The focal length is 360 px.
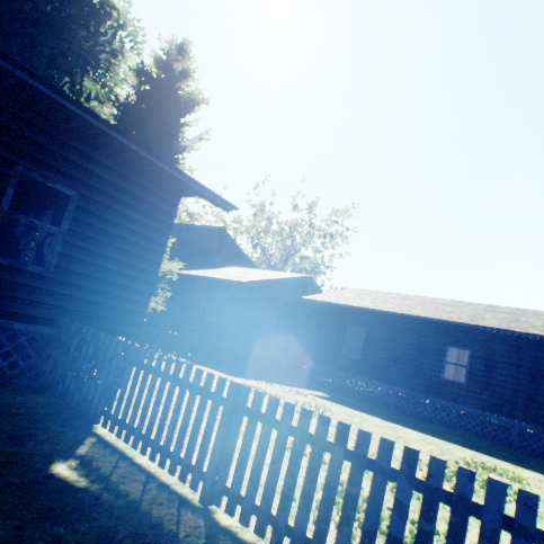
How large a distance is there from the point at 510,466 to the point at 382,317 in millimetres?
9180

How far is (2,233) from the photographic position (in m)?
14.3

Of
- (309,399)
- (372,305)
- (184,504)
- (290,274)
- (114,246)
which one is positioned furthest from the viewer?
(290,274)

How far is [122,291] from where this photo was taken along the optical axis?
24.8 ft

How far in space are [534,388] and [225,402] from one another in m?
15.2

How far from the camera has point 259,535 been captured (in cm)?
321

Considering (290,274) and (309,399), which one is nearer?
(309,399)

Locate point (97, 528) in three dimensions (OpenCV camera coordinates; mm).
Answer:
(-1429, 2111, 2888)

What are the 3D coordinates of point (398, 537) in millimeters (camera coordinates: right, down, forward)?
(942, 1986, 2576)

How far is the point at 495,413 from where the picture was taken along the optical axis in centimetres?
1443

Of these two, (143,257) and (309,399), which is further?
(309,399)

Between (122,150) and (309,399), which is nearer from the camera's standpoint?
(122,150)

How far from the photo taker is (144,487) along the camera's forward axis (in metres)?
3.76

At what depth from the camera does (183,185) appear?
7694 mm

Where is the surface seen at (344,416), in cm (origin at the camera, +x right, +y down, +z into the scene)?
(237, 475, 1156)

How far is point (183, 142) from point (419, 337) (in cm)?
1579

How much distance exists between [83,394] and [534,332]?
15.3 meters

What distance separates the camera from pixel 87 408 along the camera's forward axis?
538 cm

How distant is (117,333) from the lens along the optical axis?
755cm

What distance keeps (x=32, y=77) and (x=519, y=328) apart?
16.9m

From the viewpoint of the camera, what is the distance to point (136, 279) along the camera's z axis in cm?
781

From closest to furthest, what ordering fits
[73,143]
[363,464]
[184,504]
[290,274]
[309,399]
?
[363,464] → [184,504] → [73,143] → [309,399] → [290,274]

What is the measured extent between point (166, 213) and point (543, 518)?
367 inches
